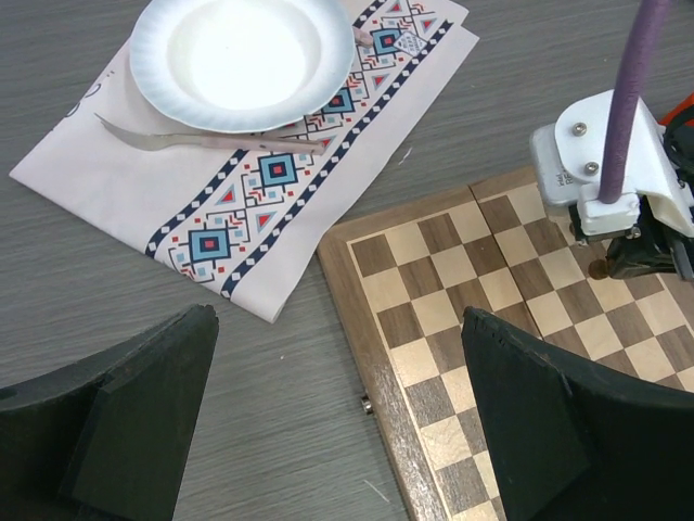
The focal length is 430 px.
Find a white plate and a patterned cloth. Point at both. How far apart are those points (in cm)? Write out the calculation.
White plate: pixel (234, 54), depth ≈ 42.1 cm
Patterned cloth: pixel (272, 186), depth ≈ 39.2 cm
Difference across the image ≈ 14.3 cm
Depth difference = 42.1 − 39.2 = 2.9 cm
Straight-line distance = √(difference across the image² + depth difference²) = √(14.3² + 2.9²) = 14.6 cm
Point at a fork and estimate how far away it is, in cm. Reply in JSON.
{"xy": [206, 139], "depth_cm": 39.6}
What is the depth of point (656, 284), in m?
0.352
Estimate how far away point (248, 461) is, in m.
0.324
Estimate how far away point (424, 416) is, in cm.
31.5
